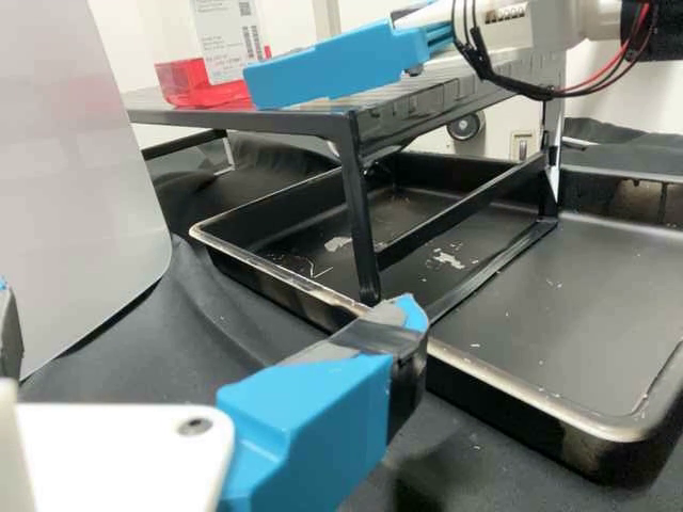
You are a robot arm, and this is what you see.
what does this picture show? Blue and white robot parts around a metal rack and a black pan on dark cloth.
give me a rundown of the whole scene A dark metal rack stands with some of its legs in a big black pan, on a surface covered in black cloth. A red item with a white label sits on top of the rack, and a pale panel stands at the left. Blue and white robot parts show at the top and in the foreground, with some wiring on the upper one.
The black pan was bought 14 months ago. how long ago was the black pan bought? The black pan was bought 14 months ago.
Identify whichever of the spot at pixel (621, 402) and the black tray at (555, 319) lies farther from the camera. The black tray at (555, 319)
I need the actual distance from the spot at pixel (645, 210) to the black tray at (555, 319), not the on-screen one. 5.7 inches
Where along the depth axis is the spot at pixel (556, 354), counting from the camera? 10.5 inches
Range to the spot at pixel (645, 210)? 14.5 inches
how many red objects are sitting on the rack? There is one red object on the rack.
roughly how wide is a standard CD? A standard CD is 12 cm across.
